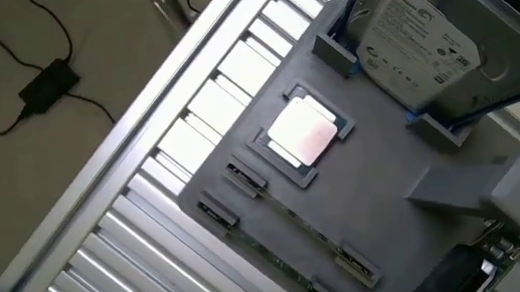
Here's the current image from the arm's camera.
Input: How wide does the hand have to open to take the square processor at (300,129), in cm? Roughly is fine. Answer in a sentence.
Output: A gripper closing on the square processor at (300,129) needs an opening of about 4 cm.
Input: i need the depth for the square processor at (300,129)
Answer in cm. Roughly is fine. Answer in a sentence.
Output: The square processor at (300,129) has a depth from the camera of 30 cm.
